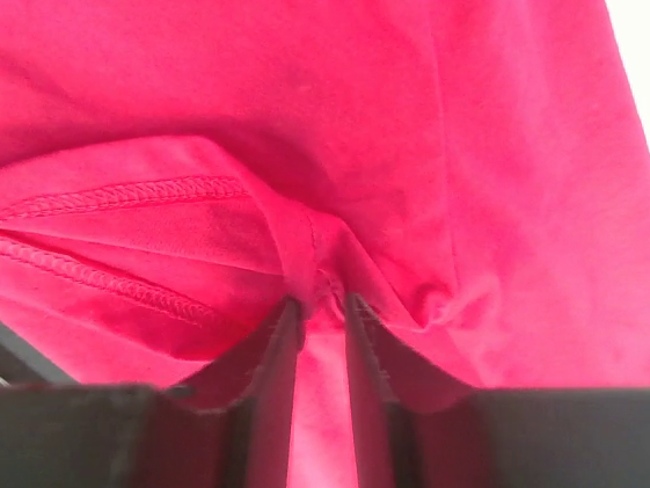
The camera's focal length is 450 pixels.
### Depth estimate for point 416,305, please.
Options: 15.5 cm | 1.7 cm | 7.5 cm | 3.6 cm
15.5 cm

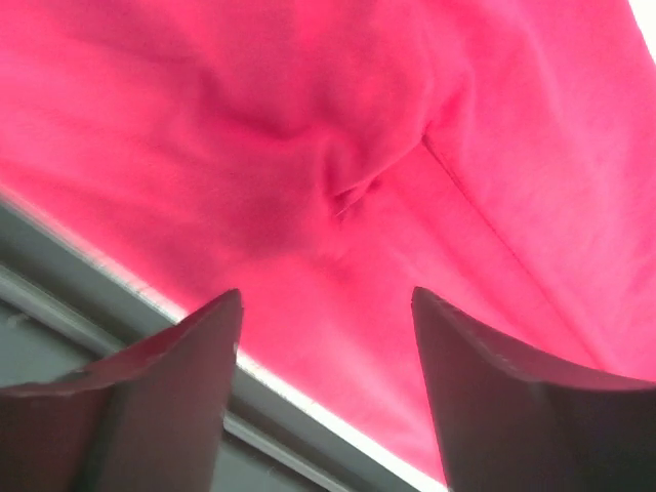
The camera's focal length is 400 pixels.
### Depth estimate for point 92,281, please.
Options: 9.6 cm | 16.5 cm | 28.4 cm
16.5 cm

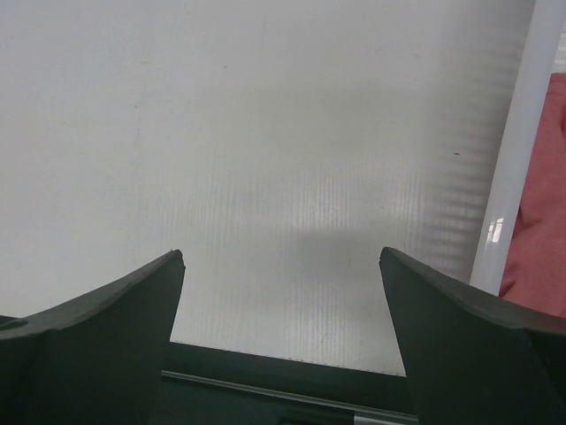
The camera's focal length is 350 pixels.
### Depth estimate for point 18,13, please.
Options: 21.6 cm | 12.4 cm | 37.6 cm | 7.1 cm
37.6 cm

